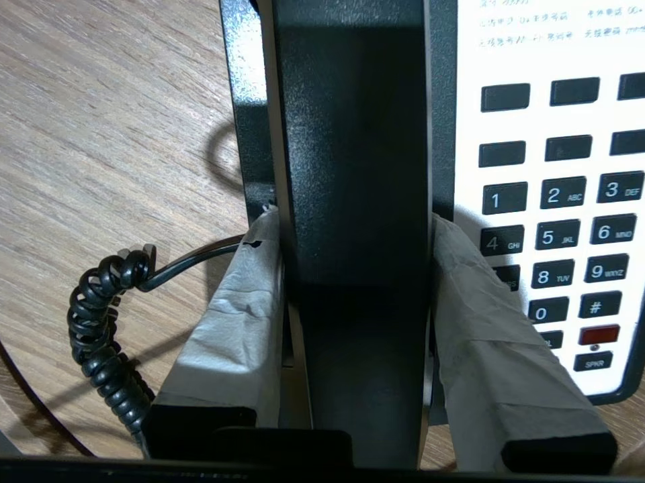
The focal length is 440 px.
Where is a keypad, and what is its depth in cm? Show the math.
Position in the image: (561, 229)
Edges: (536, 236), (578, 232)
Size in pixels = √((578 − 536)² + (236 − 232)²) = 42 px
True size ≈ 1.5 cm
Distance from the camera = focal length × true size ÷ size in pixels = 440 × 1.5 ÷ 42 = 15.7 cm
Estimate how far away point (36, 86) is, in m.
0.178
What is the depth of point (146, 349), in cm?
20.6
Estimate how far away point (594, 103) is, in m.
0.142
